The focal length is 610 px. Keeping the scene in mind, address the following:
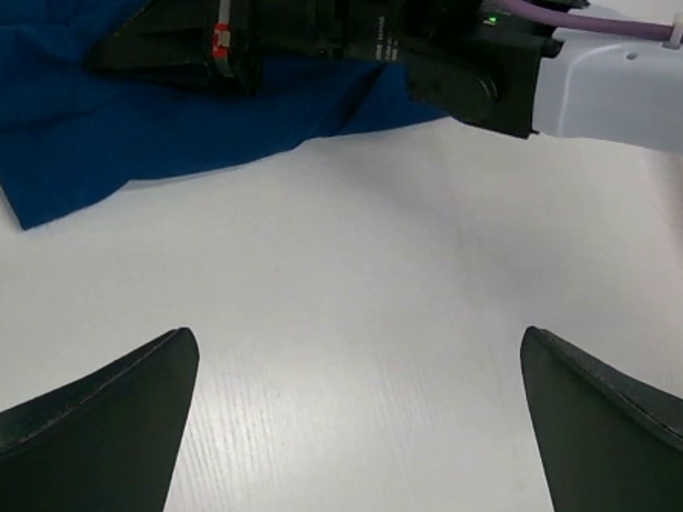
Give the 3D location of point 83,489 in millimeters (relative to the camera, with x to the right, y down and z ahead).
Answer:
(-39, 35, 91)

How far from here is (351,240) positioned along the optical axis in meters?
0.430

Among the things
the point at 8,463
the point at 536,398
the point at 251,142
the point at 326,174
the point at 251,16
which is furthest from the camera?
the point at 326,174

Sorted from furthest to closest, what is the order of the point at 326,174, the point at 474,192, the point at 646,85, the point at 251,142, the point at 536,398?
the point at 474,192 → the point at 326,174 → the point at 251,142 → the point at 646,85 → the point at 536,398

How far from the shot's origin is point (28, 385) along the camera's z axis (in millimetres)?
314

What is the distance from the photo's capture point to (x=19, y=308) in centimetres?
32.3

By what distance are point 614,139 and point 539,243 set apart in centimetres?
20.3

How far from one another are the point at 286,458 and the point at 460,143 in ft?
0.974

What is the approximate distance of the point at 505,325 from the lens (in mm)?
468

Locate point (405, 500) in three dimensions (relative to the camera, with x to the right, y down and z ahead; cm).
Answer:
(4.2, 15.9, 38.6)

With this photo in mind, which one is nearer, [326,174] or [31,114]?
[31,114]

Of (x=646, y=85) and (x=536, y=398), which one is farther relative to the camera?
(x=646, y=85)

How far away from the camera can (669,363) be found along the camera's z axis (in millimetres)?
543

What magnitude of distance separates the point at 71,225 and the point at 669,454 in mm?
339

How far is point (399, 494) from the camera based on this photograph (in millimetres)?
385

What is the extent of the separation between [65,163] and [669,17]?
75.1cm

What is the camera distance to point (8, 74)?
13.80 inches

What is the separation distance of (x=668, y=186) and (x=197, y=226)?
1.693 feet

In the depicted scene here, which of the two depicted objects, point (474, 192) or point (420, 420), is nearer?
point (420, 420)

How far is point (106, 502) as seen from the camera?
0.323ft

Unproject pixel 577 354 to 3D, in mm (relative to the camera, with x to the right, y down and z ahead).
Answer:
(47, 20, 117)

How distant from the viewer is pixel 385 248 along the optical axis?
44.1 centimetres

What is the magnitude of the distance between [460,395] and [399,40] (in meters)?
0.245
